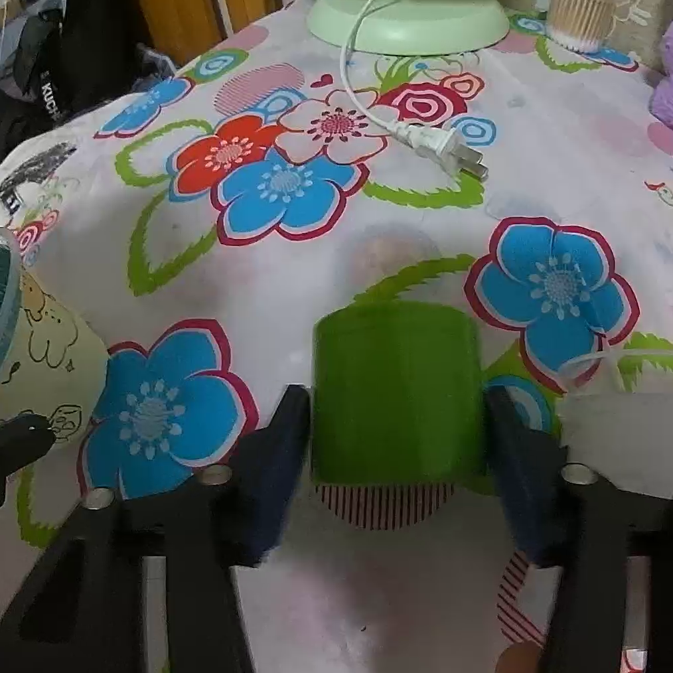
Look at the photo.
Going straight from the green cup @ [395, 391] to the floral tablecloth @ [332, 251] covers 3.6 inches.
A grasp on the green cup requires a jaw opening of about 1.8 inches.
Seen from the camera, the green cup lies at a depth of 3.9 inches.
